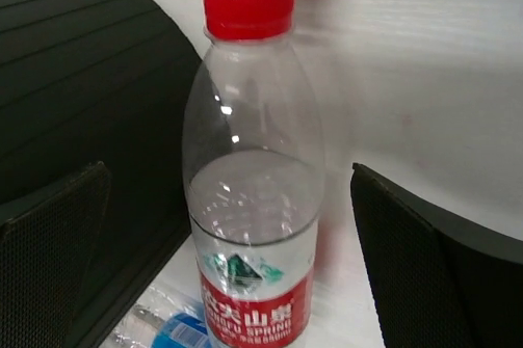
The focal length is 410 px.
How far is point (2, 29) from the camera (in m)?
0.157
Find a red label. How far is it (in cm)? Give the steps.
Pixel: (263, 326)
Edges: (206, 313), (310, 310)
Size in the image = √((310 − 206)² + (313 − 310)²) = 104 px
True size ≈ 5.6 cm
Distance = focal length × true size ÷ size in the image = 410 × 5.6 ÷ 104 = 22.1 cm
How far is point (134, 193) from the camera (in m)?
0.173
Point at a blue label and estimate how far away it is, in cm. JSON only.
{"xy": [180, 347], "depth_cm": 33.0}
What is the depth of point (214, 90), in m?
0.161
